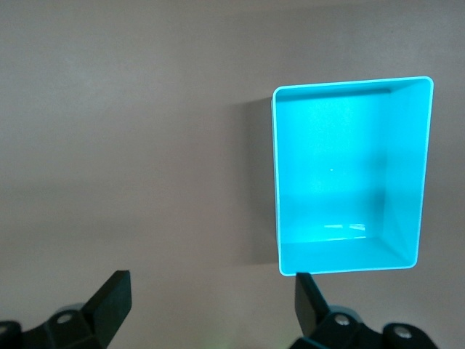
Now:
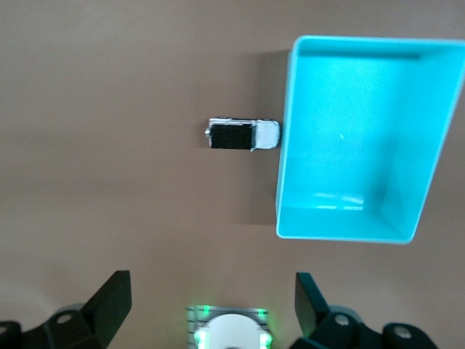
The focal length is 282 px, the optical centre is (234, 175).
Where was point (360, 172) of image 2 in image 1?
[354, 201]
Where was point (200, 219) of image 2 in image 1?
[205, 264]
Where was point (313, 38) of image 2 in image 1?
[286, 86]
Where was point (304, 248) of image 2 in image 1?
hidden
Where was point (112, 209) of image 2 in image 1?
hidden
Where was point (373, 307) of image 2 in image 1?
hidden
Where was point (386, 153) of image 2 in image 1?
[377, 179]
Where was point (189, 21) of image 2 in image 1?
[176, 83]
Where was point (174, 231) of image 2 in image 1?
[180, 279]
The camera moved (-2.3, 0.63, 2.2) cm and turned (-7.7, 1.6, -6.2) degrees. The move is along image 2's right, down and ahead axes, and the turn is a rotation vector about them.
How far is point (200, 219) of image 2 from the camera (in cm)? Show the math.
Same point in image 1: (205, 264)
Lens distortion: small
With the camera's turn undone = (205, 264) rotated by (7.7, -1.6, 6.2) degrees = (191, 220)
Parallax in x = 191 - 200 = -9 px, too small to triangulate
Depth ≈ 58.3 cm
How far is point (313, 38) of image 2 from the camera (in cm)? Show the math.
Same point in image 1: (286, 86)
Lens distortion: small
With the camera's turn undone = (286, 86) rotated by (7.7, -1.6, 6.2) degrees = (292, 49)
Parallax in x = 292 - 313 = -21 px
Pixels from centre = 292 - 234 = 58 px
Depth = (focal length × move right - pixels from centre × move ahead) / parallax = (282 × (-2.3) - 58 × 2.2) / (-21) = (-648.6 - 127.6) / (-21) = -776.2 / (-21) = 37.0 cm
